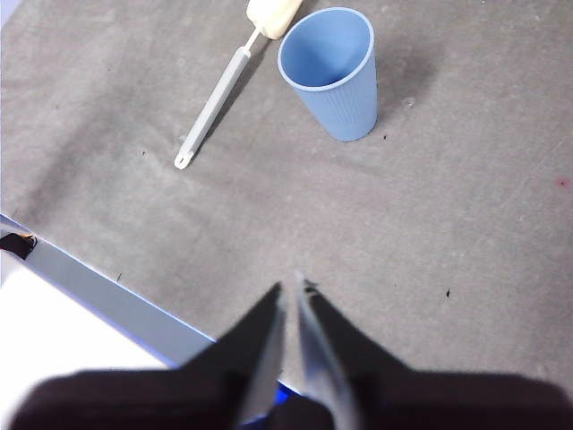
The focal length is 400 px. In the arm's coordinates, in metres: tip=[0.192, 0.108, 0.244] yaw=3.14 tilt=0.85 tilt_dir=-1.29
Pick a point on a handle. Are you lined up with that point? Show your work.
Handle: at (239, 60)
Spot straight below the gripper: (376, 361)
Error right in the picture ≈ -0.129 m
Error up in the picture ≈ 0.336 m
Picture right, in the arm's axes = (cos(yaw), sin(yaw)) = (cos(3.14), sin(3.14)) = (-1.000, 0.002)
Picture up, in the arm's axes = (-sin(yaw), cos(yaw)) = (-0.002, -1.000)
Move = error right · picture right + error up · picture up = -0.129 · (-1.000, 0.002) + 0.336 · (-0.002, -1.000) = (0.128, -0.336) m
Goal = tip + move = (0.192, 0.108) + (0.128, -0.336) = (0.320, -0.228) m
Length of the move = √(0.128² + (-0.336)²) = 0.360 m
Lined up (within 0.02 m)? 0.360 ≥ 0.02, so no
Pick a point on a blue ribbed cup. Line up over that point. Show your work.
Blue ribbed cup: at (327, 62)
Spot straight below the gripper: (376, 361)
Error right in the picture ≈ -0.016 m
Error up in the picture ≈ 0.263 m
Picture right, in the arm's axes = (cos(yaw), sin(yaw)) = (cos(3.14), sin(3.14)) = (-1.000, 0.002)
Picture up, in the arm's axes = (-sin(yaw), cos(yaw)) = (-0.002, -1.000)
Move = error right · picture right + error up · picture up = -0.016 · (-1.000, 0.002) + 0.263 · (-0.002, -1.000) = (0.015, -0.263) m
Goal = tip + move = (0.192, 0.108) + (0.015, -0.263) = (0.207, -0.155) m
Length of the move = √(0.015² + (-0.263)²) = 0.263 m
Lined up to begin with (within 0.02 m)? 0.263 ≥ 0.02, so no
